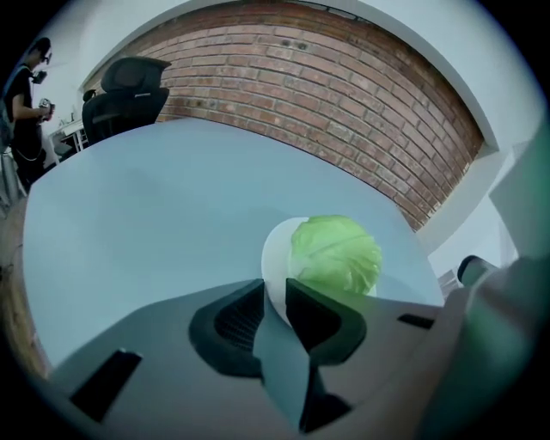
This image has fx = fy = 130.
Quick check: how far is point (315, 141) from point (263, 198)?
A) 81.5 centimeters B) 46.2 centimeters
B

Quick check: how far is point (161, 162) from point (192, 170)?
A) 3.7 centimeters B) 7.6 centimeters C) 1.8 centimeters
B

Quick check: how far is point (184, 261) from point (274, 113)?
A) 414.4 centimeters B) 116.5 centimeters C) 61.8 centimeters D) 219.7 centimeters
C

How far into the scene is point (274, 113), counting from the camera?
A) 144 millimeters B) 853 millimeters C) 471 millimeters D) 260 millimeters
C

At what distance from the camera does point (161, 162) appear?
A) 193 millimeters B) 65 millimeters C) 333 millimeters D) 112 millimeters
A

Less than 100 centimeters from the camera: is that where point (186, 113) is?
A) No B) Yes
B

